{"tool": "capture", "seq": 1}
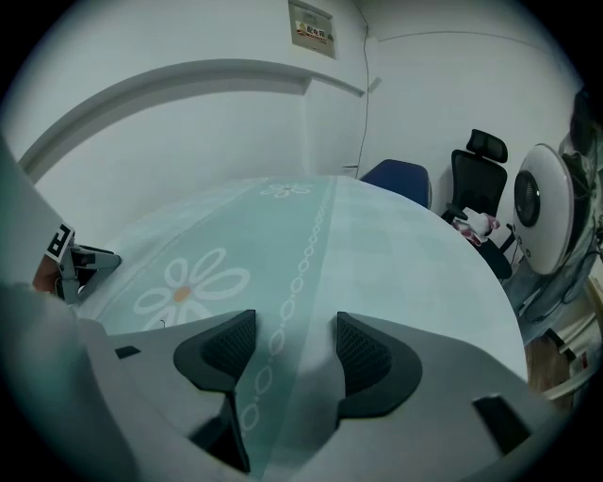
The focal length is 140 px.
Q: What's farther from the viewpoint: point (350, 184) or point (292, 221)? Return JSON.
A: {"value": "point (350, 184)"}
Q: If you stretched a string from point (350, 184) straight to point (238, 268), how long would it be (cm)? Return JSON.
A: {"value_cm": 39.6}
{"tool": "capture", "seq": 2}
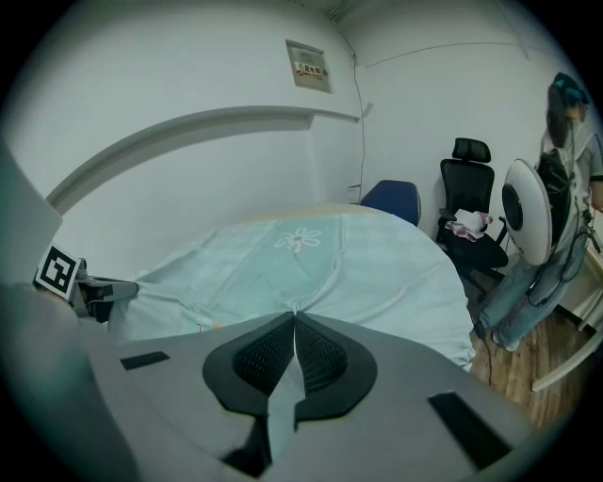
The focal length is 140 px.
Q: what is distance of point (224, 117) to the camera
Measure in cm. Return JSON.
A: {"value_cm": 73.3}
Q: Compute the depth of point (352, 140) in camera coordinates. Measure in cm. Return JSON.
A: {"value_cm": 127.1}
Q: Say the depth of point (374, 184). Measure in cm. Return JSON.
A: {"value_cm": 139.2}
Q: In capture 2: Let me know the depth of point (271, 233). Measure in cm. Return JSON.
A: {"value_cm": 50.3}
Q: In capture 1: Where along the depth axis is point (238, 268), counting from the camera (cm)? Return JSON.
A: {"value_cm": 15.1}
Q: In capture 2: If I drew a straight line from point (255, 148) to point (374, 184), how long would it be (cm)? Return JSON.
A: {"value_cm": 124.1}
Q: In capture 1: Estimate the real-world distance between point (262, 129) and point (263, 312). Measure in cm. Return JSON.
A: {"value_cm": 109.2}
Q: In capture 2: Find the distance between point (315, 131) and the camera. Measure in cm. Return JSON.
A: {"value_cm": 107.5}
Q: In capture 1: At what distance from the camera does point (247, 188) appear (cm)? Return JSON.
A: {"value_cm": 45.6}
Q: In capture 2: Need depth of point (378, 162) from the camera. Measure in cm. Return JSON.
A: {"value_cm": 126.9}
